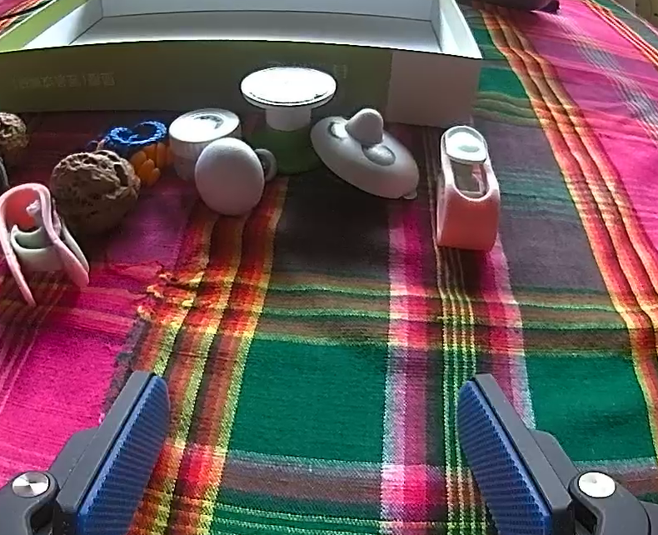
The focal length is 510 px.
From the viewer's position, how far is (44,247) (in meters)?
0.139

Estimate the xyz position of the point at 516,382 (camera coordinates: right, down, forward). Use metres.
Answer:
(0.051, 0.031, 0.131)

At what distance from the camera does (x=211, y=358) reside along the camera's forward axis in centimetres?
13.3

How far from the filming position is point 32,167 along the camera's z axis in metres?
0.192

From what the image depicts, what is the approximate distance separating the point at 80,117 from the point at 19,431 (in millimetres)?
163

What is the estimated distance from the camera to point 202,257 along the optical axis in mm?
159

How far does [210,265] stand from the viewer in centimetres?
15.7

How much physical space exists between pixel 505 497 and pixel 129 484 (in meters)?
0.071

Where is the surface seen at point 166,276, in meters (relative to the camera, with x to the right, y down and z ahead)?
(-0.050, 0.003, 0.153)

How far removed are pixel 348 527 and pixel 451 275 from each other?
84 mm

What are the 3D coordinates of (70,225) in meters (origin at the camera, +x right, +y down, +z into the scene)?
(-0.087, -0.014, 0.157)

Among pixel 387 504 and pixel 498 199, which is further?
pixel 498 199

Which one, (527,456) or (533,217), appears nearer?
(527,456)

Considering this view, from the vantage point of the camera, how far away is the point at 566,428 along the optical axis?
0.121 metres

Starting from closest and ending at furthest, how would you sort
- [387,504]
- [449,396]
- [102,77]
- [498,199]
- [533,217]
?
[387,504] < [449,396] < [498,199] < [533,217] < [102,77]

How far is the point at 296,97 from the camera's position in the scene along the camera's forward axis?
17.1 centimetres

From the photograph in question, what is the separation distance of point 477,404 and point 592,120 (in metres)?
0.201

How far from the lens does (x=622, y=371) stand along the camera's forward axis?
13.2 cm

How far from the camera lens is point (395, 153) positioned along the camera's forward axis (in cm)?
17.5

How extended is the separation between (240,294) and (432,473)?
74mm

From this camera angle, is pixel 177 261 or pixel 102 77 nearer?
pixel 177 261

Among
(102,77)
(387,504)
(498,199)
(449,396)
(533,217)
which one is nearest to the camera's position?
(387,504)

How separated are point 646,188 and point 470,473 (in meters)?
0.162
